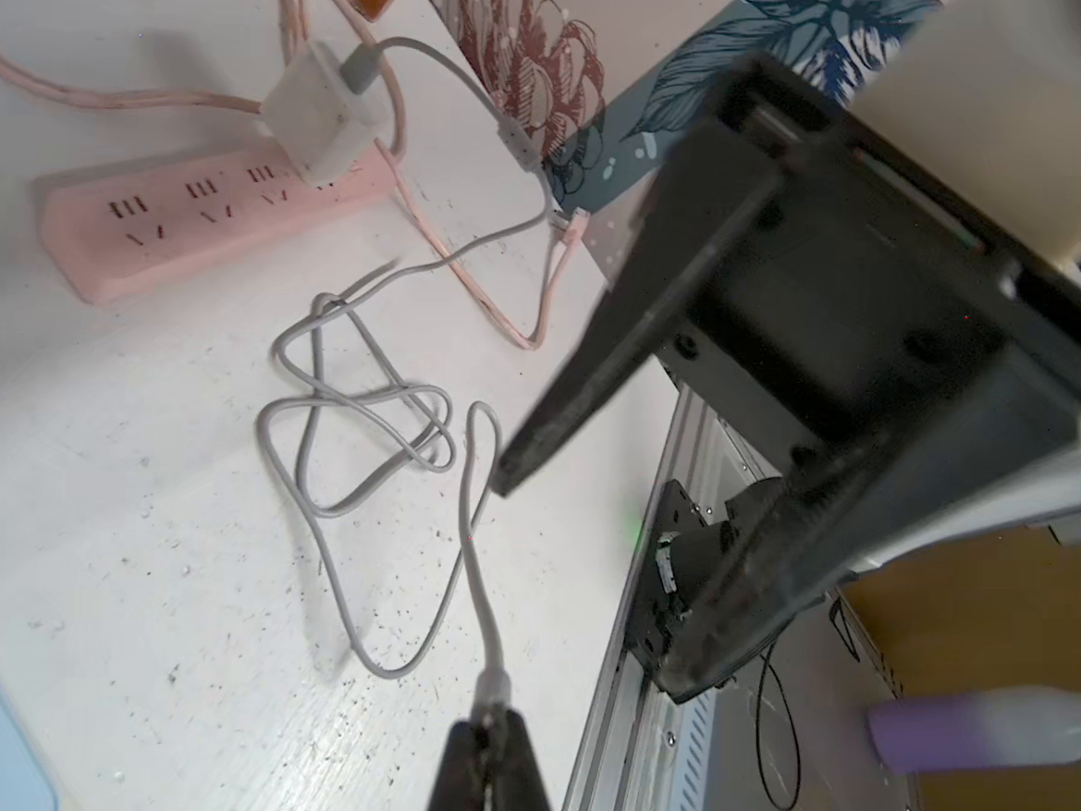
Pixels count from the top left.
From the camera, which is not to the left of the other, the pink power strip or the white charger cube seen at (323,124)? the white charger cube
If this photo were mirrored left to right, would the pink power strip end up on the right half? yes
